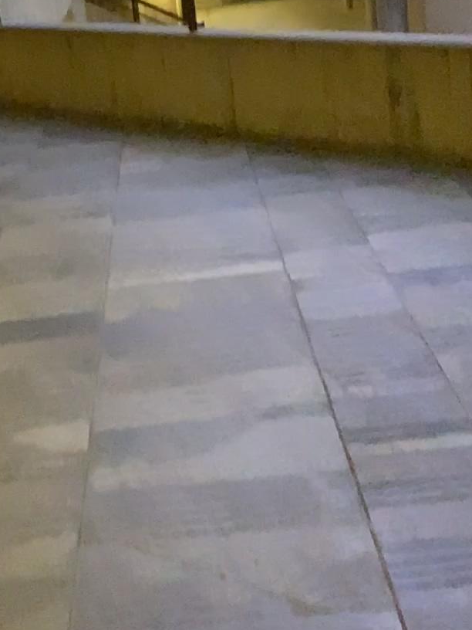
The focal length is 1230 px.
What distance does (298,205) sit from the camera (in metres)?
4.67

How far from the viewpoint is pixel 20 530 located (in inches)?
105

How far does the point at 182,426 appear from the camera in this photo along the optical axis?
3.07 metres

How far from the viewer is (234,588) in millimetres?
2416

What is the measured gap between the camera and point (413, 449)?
9.44 feet

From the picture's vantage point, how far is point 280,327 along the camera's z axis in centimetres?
361

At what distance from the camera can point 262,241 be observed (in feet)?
14.2

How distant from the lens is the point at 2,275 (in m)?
4.28

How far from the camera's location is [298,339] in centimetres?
352
